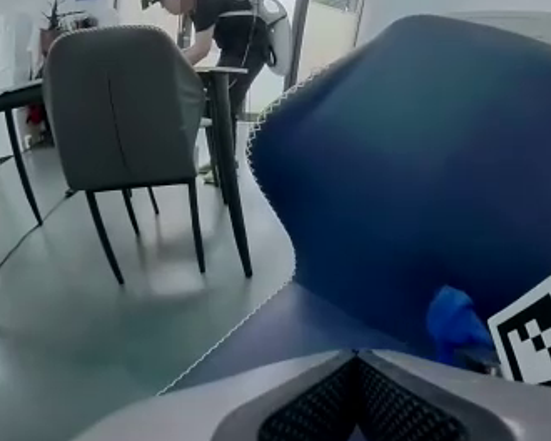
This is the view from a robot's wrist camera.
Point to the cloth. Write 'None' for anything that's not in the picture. (458, 323)
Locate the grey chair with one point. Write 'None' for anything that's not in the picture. (134, 126)
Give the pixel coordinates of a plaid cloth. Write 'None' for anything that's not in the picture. None
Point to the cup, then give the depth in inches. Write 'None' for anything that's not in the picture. None
